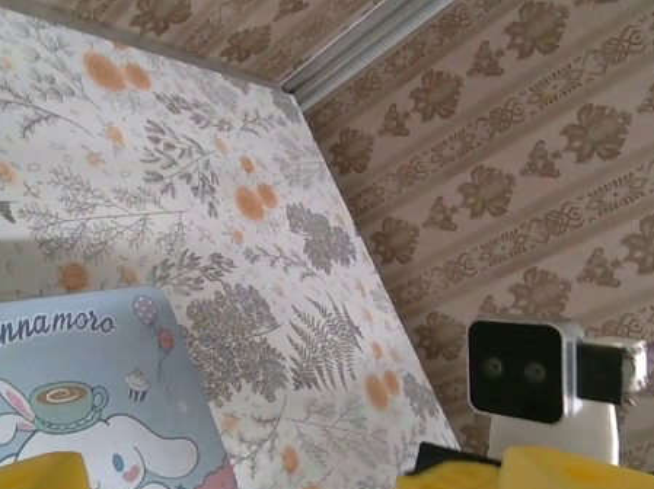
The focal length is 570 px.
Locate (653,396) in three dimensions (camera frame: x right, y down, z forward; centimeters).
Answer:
(35.7, 16.8, 63.9)

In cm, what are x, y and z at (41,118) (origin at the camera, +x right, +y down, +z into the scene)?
(-20.9, -9.2, 40.3)

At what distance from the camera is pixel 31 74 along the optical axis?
41.4 cm

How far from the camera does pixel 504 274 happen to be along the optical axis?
71.3 cm

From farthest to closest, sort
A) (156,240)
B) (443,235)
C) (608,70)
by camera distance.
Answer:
(443,235) > (608,70) > (156,240)

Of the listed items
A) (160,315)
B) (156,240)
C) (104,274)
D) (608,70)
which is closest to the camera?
(160,315)

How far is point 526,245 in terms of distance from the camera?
0.700m

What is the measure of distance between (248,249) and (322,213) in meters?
0.179

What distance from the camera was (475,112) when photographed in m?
0.724

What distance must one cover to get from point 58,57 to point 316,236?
324 millimetres

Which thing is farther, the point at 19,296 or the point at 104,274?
the point at 104,274

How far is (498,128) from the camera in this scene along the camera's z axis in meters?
0.711

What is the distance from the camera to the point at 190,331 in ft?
1.392

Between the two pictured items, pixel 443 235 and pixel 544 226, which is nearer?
pixel 544 226

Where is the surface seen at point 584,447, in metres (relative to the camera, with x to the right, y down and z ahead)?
(0.101, 0.080, 0.226)

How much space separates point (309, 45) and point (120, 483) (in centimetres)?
64.1

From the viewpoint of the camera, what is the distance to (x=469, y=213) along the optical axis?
73.1 cm

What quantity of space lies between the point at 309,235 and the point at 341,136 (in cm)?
23.0

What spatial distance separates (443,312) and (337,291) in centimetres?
18.8

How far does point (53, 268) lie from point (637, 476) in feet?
1.148

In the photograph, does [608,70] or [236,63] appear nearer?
[608,70]

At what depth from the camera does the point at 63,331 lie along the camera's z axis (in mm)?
252

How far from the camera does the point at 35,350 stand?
23.7 cm
